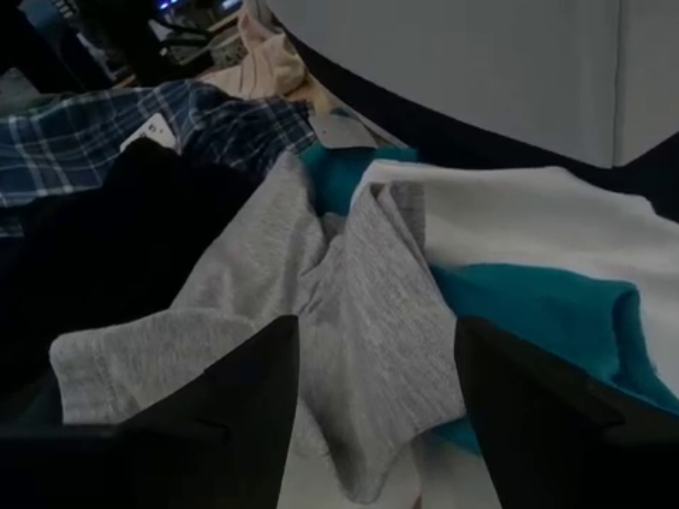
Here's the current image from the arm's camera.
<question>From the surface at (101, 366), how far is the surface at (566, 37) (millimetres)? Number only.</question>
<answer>183</answer>
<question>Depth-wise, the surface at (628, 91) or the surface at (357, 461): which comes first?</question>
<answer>surface at (628, 91)</answer>
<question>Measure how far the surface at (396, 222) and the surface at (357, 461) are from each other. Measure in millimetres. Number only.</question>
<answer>80</answer>
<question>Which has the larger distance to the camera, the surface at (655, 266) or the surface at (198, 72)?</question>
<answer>surface at (198, 72)</answer>
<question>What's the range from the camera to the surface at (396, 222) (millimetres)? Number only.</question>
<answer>162</answer>
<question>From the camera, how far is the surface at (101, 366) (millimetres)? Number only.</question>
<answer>168</answer>
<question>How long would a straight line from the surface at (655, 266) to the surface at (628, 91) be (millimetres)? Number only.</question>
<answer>64</answer>
